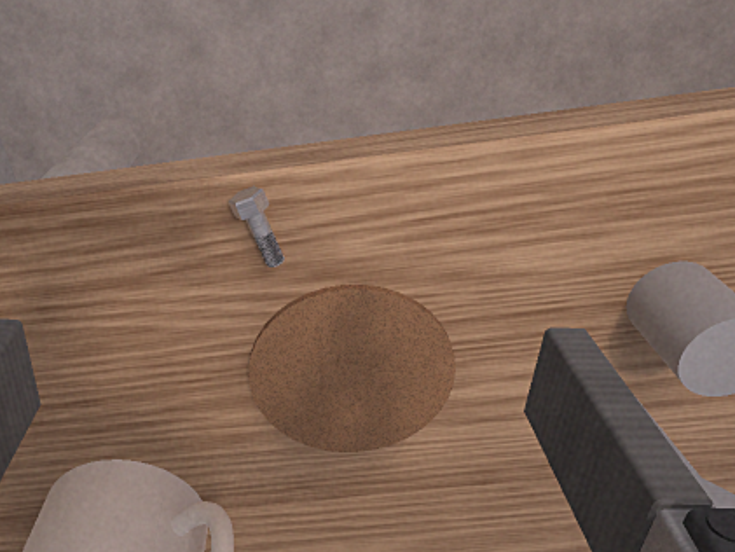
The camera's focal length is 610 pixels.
(1) i need the depth for point 212,472
Solution: 30.5cm
(2) Relative to the bolt at 259,222, how far back does the coaster at 351,367 sit?
Solution: 4.6cm
(3) which is nearer, point 723,301 or point 482,371
Solution: Point 723,301
(4) depth of the cylinder at 702,329
Solution: 23.3cm
